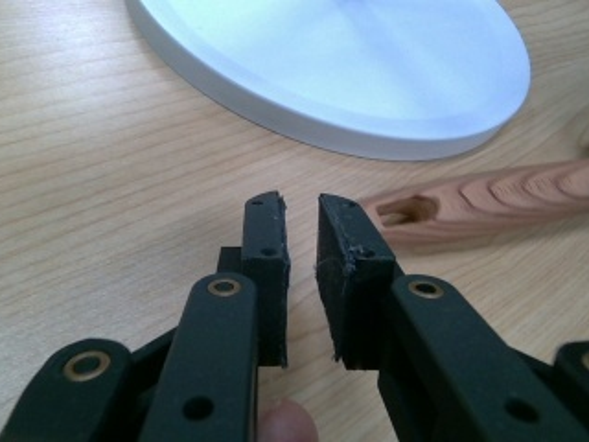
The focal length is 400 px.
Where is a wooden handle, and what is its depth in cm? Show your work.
Pixel: (466, 207)
Edges: (494, 172), (504, 229)
Span in pixels = √((504 - 494)² + (229 - 172)²) = 58 px
Real span ≈ 2.1 cm
Depth = focal length · real span / span in pixels = 400 · 2.1 / 58 = 14.5 cm
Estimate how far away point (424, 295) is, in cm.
7.0
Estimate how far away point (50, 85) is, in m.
0.135
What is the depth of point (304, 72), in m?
0.156
